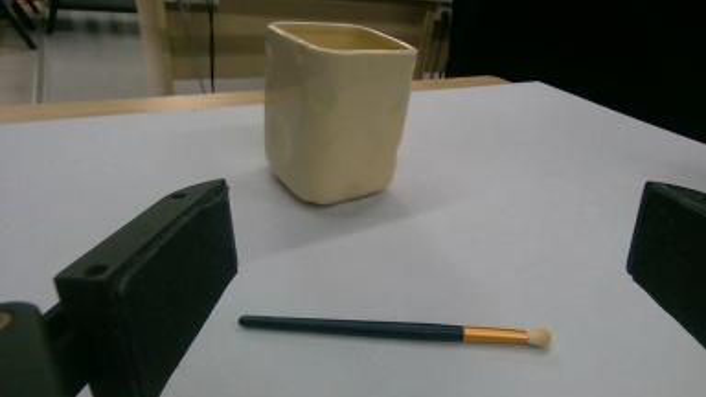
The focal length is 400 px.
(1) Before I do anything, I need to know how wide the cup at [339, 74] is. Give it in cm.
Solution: 9.9
